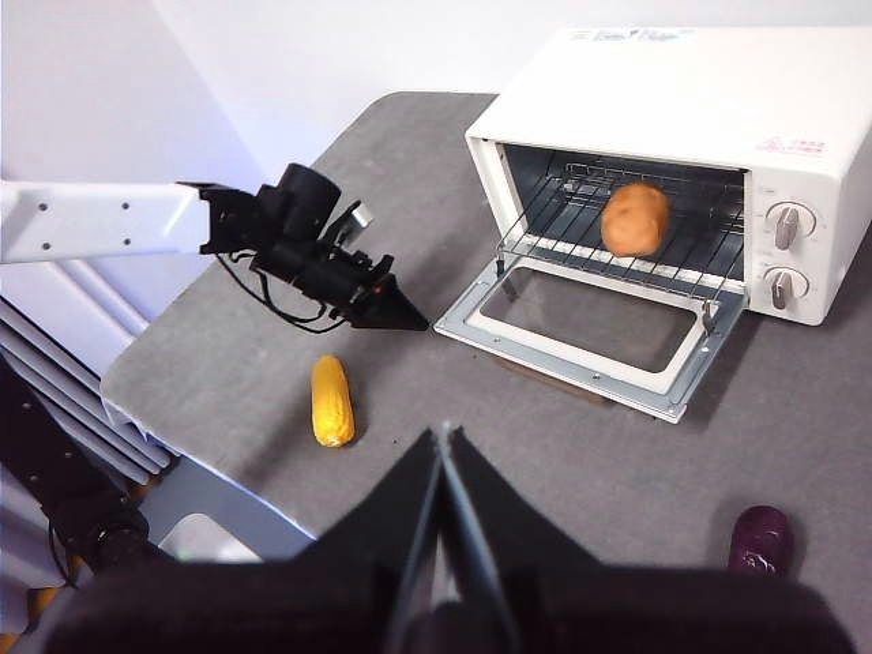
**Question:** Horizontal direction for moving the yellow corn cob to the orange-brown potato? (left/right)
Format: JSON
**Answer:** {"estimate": "right"}

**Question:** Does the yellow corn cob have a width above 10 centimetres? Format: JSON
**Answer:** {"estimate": false}

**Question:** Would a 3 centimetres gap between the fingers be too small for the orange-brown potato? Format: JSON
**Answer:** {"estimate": true}

